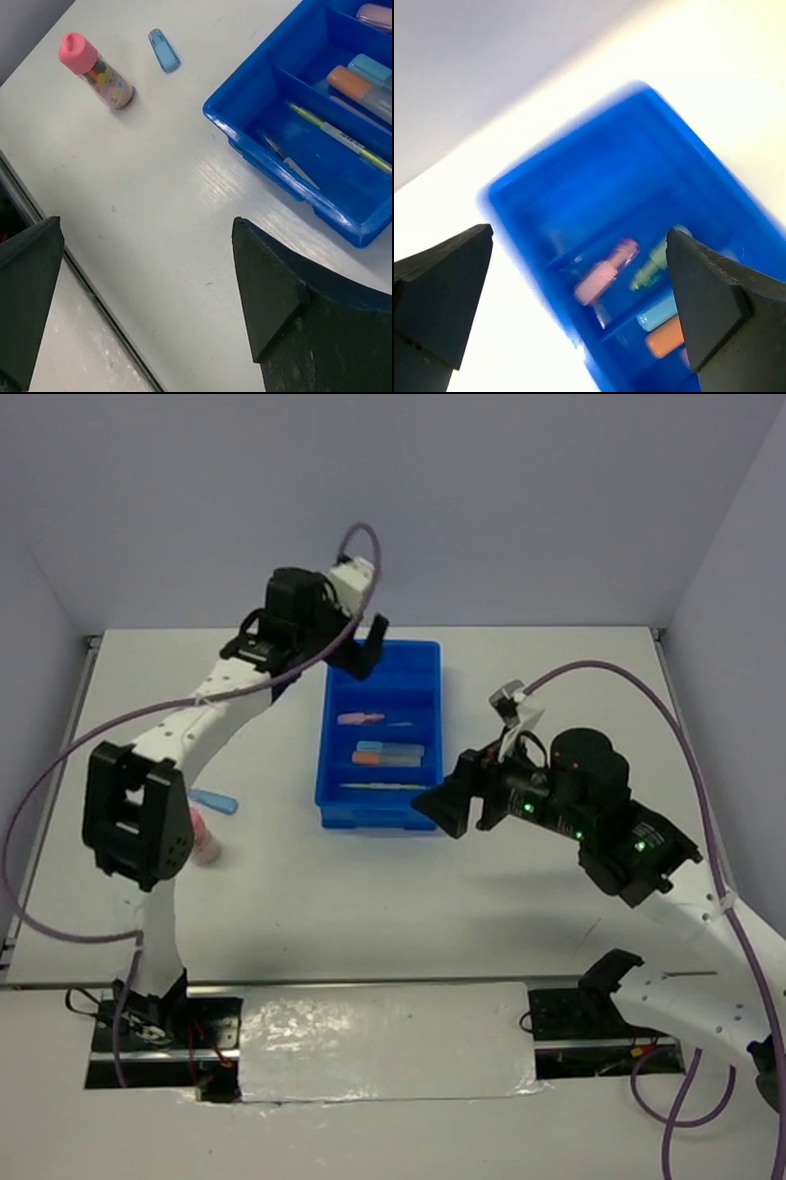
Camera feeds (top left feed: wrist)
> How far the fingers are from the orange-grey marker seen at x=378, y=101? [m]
0.332m.
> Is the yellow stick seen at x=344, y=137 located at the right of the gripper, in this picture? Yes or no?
Yes.
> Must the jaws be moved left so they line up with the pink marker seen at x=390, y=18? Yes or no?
No.
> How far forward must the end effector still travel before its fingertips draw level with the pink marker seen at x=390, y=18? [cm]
31.1cm.
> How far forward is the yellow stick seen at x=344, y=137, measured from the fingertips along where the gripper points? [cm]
19.8cm.
